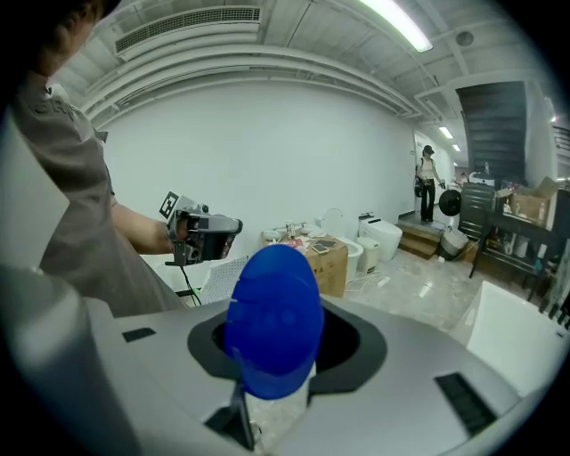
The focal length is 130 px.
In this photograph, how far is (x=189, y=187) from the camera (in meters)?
1.189

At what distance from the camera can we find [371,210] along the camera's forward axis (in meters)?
2.057

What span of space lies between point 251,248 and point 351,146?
6.493ft

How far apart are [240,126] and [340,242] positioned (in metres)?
1.540

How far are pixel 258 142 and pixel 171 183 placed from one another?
103.3cm

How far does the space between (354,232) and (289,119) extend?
185.5cm

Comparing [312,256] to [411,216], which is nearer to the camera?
[312,256]

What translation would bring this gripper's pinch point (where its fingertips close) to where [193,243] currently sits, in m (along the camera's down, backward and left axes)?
(-0.022, -0.145, 0.192)

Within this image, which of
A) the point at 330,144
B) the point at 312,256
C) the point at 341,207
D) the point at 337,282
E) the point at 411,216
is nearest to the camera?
the point at 312,256

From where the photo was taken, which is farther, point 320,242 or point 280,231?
point 280,231

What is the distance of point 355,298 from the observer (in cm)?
118.1

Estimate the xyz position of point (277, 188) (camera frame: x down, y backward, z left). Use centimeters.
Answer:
(-46.7, -149.5, 11.0)

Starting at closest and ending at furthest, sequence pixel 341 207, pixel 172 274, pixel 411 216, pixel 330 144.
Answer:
pixel 172 274, pixel 330 144, pixel 341 207, pixel 411 216

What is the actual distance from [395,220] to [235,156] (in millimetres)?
3102

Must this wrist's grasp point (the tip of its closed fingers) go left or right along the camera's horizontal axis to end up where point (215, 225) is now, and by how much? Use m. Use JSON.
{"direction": "left", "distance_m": 0.129}

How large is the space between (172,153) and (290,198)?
4.622 feet

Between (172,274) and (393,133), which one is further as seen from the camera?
(393,133)

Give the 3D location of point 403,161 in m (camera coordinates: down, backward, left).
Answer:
(-1.428, -2.127, -2.466)

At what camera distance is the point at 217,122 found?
3.627ft

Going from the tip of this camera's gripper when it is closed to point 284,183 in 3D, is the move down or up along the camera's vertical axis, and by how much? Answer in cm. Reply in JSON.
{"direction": "up", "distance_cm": 57.7}

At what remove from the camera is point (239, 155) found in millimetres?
1277

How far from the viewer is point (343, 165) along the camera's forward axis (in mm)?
1691

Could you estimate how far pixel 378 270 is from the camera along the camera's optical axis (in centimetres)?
150.8

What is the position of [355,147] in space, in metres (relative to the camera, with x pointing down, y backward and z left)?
(-1.215, -1.688, -1.019)

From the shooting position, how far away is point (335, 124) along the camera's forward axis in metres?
1.512

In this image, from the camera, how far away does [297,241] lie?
110.1cm

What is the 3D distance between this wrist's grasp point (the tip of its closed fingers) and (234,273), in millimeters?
1263
